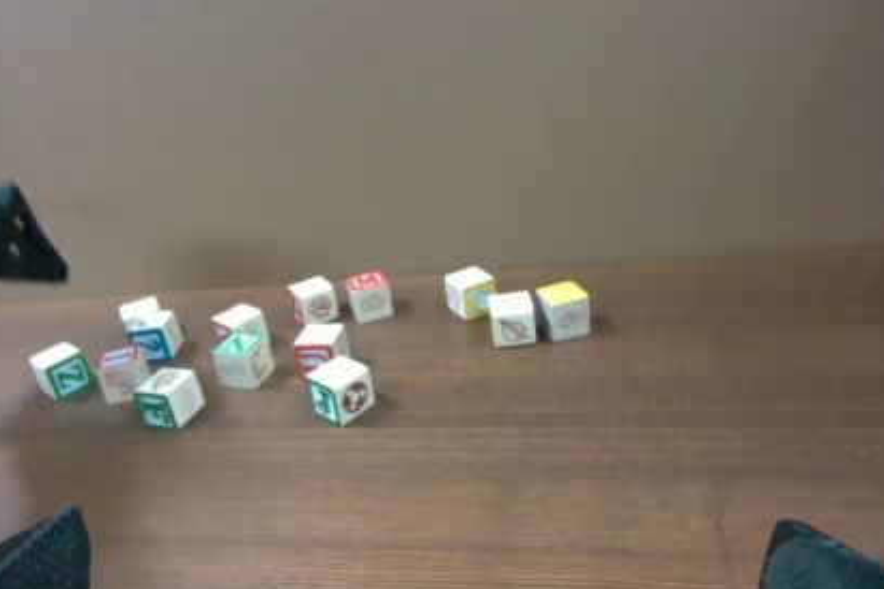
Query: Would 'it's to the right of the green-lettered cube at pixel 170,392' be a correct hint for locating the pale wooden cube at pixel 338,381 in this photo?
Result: yes
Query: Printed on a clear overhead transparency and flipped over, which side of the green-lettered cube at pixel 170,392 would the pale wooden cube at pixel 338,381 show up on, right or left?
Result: left
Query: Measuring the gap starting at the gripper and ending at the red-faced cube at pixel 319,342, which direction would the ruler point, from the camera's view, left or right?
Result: left
